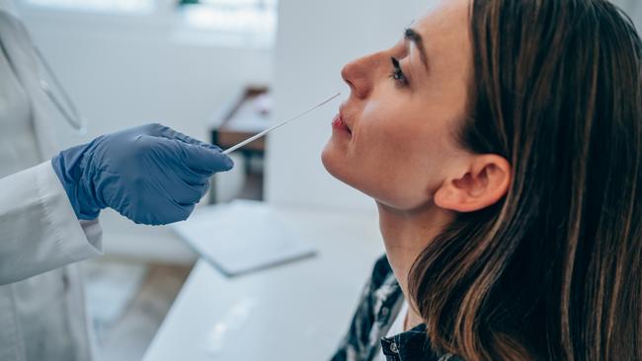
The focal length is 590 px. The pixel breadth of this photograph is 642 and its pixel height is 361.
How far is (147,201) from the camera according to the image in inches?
33.3

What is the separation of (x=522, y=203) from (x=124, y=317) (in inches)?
76.6

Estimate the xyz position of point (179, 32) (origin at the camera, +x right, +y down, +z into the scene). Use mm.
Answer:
(-624, -654, 2604)

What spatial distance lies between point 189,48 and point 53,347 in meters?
1.66

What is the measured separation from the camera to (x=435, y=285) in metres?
0.88

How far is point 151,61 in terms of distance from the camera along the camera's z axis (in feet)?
8.16

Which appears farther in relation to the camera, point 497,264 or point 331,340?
point 331,340

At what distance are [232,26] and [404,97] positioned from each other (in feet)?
6.30

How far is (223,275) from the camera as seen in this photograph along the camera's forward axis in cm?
138

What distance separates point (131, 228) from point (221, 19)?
1025 millimetres

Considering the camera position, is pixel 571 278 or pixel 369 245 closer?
pixel 571 278

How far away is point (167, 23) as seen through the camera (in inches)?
102

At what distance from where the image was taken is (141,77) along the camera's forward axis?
8.22ft

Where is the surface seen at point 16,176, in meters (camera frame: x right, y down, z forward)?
(-0.43, -0.01, 0.83)

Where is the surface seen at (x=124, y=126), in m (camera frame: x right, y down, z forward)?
(-0.85, -0.23, 2.56)

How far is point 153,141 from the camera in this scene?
33.1 inches

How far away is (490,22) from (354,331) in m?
0.62

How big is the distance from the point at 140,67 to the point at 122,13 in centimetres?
29

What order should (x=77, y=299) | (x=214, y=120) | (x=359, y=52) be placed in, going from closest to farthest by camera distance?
(x=77, y=299), (x=359, y=52), (x=214, y=120)

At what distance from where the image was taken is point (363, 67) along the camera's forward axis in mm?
952

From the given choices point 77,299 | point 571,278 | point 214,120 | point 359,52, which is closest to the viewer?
point 571,278

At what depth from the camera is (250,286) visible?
135cm

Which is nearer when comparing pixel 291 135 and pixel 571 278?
pixel 571 278
